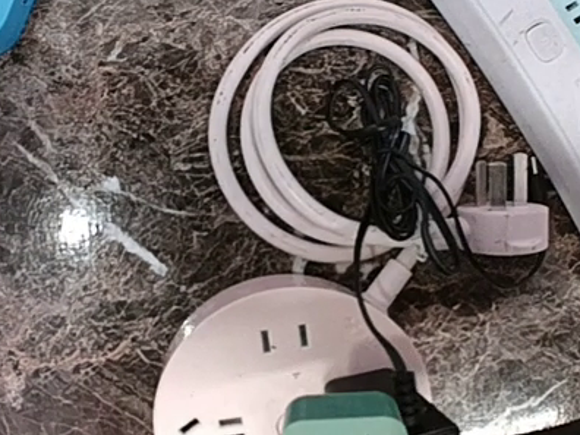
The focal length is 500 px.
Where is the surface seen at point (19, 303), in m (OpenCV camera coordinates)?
(-0.115, 0.035, 0.191)

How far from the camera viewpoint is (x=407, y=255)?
186mm

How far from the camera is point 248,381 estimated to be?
0.166 meters

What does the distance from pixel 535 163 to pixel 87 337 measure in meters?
0.204

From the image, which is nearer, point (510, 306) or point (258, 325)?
point (258, 325)

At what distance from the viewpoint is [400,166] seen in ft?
0.559

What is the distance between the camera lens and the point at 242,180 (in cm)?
19.7

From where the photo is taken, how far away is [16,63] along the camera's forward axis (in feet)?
0.631

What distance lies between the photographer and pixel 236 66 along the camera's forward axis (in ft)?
0.625

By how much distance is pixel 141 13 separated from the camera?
0.641ft

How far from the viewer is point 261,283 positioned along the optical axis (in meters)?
0.182

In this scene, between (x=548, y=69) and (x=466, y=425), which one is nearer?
(x=548, y=69)

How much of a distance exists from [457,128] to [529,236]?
59 mm

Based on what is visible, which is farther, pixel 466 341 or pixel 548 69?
pixel 466 341

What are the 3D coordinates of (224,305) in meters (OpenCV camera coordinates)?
(-0.022, 0.030, 0.169)

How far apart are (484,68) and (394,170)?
70 mm

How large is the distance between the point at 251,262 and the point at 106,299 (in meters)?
0.061

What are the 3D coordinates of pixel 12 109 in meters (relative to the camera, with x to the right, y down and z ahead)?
(-0.120, -0.047, 0.192)

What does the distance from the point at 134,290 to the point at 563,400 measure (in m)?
0.200

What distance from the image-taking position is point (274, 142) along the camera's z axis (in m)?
0.183
